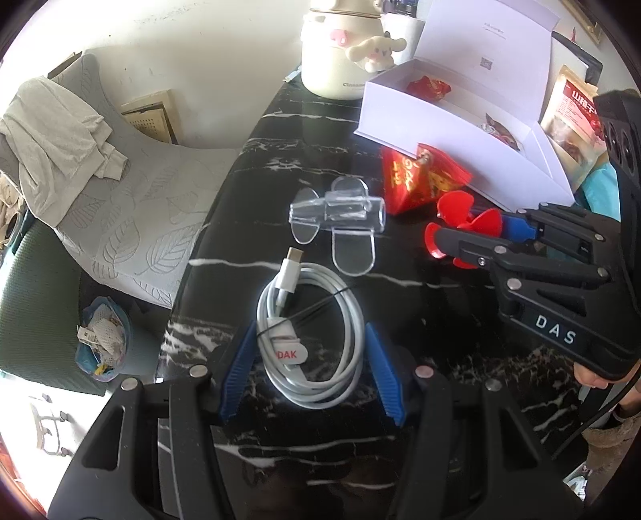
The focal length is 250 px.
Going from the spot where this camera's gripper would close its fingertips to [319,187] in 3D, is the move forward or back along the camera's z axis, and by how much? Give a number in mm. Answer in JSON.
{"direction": "forward", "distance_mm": 50}

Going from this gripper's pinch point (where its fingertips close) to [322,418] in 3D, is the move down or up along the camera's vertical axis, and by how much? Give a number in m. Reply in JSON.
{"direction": "down", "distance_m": 0.046}

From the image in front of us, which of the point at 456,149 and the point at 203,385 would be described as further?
the point at 456,149

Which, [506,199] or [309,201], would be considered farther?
[506,199]

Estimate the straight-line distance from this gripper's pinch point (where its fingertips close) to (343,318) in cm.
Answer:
1.7

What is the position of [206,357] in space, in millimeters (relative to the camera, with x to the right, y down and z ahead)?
(-58, 55, 118)

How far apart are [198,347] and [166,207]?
0.54 metres

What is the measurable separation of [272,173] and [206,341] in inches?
5.33

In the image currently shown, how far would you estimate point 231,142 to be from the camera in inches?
28.44

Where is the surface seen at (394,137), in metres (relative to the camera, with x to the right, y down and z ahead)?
(0.076, -0.111, 0.201)

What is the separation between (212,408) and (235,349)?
2.9 centimetres

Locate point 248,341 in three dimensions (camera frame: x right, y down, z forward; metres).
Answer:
(-0.028, 0.037, 0.101)

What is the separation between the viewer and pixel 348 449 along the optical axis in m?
0.10

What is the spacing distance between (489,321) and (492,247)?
60mm

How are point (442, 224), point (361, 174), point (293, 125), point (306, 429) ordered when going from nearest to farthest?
point (306, 429) < point (442, 224) < point (361, 174) < point (293, 125)

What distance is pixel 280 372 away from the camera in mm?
100

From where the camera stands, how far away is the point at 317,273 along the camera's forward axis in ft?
0.45

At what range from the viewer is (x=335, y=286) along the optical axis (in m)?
0.14

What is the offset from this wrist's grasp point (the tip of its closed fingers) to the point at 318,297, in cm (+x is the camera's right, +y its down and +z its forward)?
(0.4, -1.2, 0.7)

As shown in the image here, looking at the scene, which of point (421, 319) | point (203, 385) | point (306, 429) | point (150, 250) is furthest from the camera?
point (150, 250)

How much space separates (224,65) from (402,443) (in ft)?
2.59

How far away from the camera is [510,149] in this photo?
13.7 centimetres

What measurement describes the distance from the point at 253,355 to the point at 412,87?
0.37 m

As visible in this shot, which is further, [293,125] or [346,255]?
[293,125]

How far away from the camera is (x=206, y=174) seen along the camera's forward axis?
1.963 ft

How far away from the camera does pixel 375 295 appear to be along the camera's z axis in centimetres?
13.9

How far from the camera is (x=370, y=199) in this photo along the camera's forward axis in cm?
14.0
